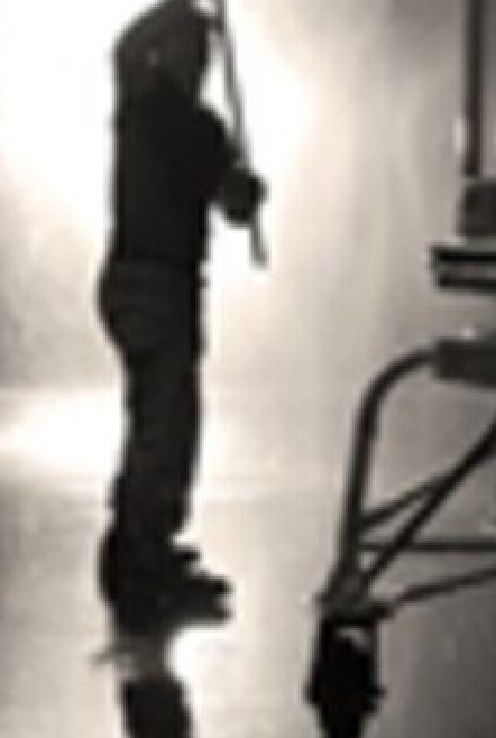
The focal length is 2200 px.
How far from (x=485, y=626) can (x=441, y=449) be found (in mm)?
4828

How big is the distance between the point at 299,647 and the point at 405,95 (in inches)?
407

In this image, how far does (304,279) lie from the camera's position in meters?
16.5

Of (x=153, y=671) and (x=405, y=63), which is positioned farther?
(x=405, y=63)

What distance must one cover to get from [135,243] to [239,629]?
1183 mm

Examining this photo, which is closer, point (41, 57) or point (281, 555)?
point (281, 555)

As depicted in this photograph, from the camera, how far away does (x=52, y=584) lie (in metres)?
6.36

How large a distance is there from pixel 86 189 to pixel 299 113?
2770 mm

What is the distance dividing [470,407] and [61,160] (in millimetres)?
6542

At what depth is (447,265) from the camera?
3.87 metres

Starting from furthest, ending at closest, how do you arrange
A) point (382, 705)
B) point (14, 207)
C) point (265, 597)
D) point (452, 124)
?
point (14, 207), point (452, 124), point (265, 597), point (382, 705)

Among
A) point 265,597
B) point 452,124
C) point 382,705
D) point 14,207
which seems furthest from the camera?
point 14,207

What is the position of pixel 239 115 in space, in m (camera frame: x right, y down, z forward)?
(-0.03, -0.86, 7.43)

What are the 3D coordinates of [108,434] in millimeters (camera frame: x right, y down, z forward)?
(-789, 369, 12451)

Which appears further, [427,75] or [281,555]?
[427,75]

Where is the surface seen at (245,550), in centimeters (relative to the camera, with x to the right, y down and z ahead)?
(-1, 59, 718)

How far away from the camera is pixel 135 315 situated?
6.10m

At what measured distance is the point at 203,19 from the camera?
6.25 meters

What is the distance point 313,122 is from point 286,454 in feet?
16.2

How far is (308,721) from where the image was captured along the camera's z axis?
4.45 m

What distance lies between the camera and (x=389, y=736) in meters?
4.32

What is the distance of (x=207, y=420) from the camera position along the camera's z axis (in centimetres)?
1390

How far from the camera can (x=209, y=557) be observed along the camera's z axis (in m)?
7.02
